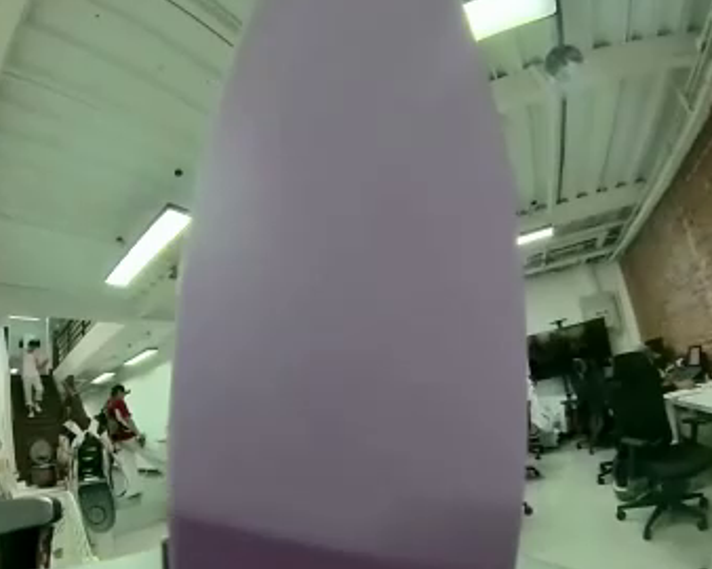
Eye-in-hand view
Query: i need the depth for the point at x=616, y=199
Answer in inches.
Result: ~121.3 in
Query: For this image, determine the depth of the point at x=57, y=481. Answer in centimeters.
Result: ~189.3 cm
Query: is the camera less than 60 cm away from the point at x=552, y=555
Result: No
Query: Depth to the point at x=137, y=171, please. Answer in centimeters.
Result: ~194.5 cm
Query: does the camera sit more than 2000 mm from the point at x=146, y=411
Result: Yes
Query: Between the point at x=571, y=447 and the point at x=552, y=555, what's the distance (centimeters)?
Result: ~283.5 cm
